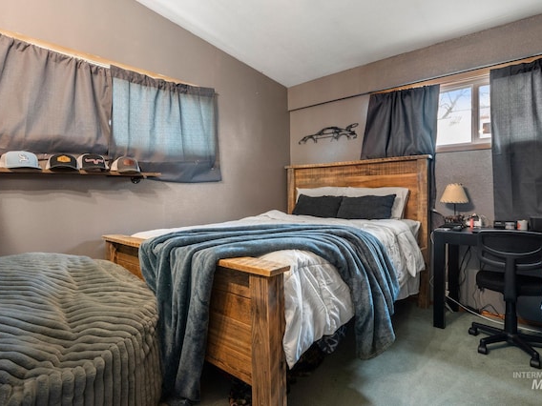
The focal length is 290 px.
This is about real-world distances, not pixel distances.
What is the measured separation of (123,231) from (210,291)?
1552 mm

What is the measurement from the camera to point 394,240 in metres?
2.10

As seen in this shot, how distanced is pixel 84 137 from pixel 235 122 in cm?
154

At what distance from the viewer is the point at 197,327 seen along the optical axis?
1.21 metres

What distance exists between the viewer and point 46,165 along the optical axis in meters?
2.00

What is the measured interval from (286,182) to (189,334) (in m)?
2.88

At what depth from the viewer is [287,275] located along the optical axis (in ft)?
3.87

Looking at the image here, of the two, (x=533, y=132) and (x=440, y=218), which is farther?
(x=440, y=218)

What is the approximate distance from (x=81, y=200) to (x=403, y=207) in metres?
2.75

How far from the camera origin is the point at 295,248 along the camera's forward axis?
1.36 meters

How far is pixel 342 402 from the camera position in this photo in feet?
4.61

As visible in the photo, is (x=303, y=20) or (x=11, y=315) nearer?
(x=11, y=315)

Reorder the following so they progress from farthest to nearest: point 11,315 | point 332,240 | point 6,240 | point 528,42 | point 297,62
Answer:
point 297,62 > point 528,42 > point 6,240 > point 332,240 > point 11,315

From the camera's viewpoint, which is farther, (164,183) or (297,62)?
(297,62)

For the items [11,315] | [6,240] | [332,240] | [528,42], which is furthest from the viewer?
[528,42]

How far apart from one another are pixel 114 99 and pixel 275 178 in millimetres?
2014

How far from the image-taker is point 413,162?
2774mm

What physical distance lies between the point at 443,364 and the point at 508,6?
265cm

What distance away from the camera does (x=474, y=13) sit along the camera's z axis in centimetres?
227

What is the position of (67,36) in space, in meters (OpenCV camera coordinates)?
(-1.50, -1.23, 2.14)

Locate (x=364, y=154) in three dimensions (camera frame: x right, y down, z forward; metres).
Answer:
(1.05, -0.54, 3.19)

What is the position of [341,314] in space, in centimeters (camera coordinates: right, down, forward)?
(34, 54, 137)

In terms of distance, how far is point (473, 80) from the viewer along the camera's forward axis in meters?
2.61
